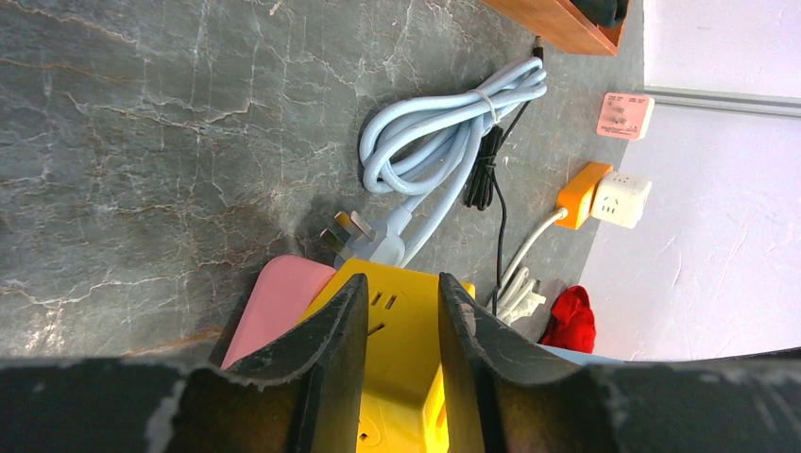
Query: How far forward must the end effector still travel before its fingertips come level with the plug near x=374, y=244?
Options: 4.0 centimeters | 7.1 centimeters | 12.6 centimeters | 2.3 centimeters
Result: 4.0 centimeters
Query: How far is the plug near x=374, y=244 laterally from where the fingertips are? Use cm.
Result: left: 1.4 centimeters
